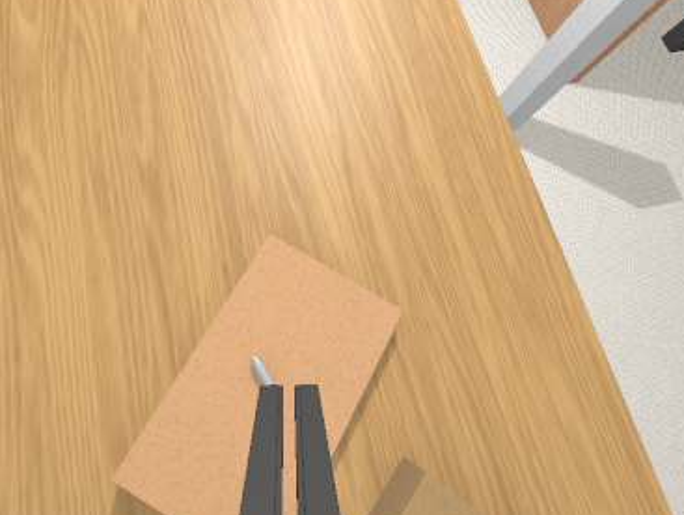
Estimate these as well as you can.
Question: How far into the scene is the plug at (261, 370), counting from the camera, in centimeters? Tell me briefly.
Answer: Relative to the camera, the plug at (261, 370) sits at a depth of 27 centimeters.

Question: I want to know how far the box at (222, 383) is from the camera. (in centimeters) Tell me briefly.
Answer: Relative to the camera, the box at (222, 383) sits at a depth of 27 centimeters.

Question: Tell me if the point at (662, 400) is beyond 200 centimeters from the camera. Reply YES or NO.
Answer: NO

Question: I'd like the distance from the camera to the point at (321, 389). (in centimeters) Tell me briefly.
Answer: From where the picture was taken, the point at (321, 389) is about 28 centimeters away.

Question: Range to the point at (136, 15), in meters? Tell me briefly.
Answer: The estimated depth of the point at (136, 15) from the camera is 0.38 meters.

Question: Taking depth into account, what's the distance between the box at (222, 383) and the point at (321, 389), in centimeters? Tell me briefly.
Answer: As the crow flies, the box at (222, 383) to the point at (321, 389) is 8 centimeters.

